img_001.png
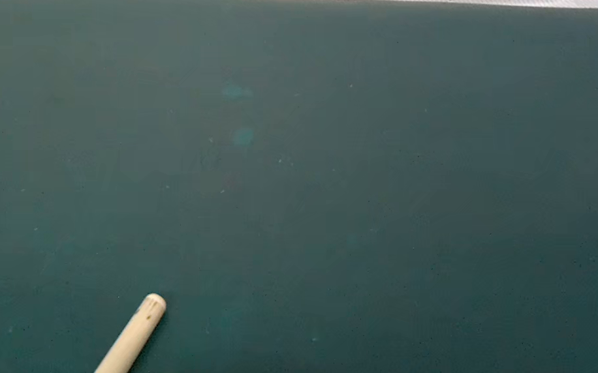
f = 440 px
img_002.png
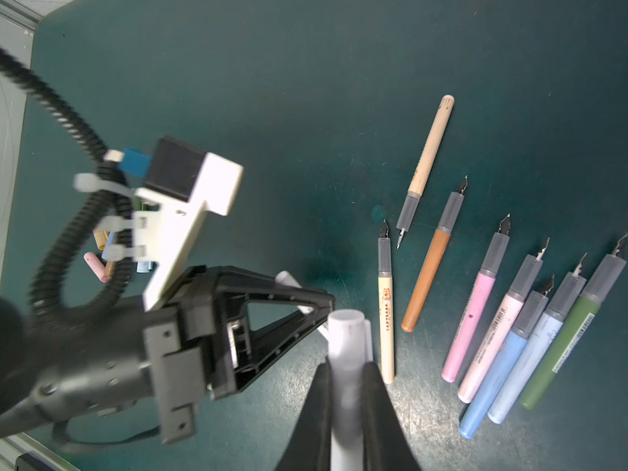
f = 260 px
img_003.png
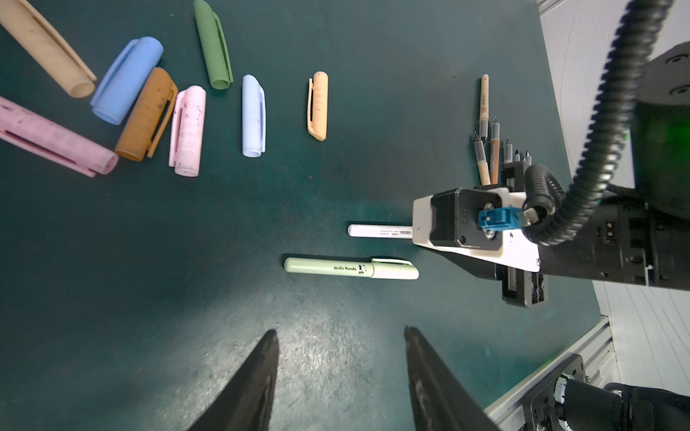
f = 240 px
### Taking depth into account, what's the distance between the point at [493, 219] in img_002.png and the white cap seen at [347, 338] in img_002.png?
Approximately 16.8 cm.

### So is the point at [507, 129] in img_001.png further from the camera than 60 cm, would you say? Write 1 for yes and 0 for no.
0

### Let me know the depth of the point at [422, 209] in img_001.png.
The camera is 24.6 cm from the point at [422, 209] in img_001.png.

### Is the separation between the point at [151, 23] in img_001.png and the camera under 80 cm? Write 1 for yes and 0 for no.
1

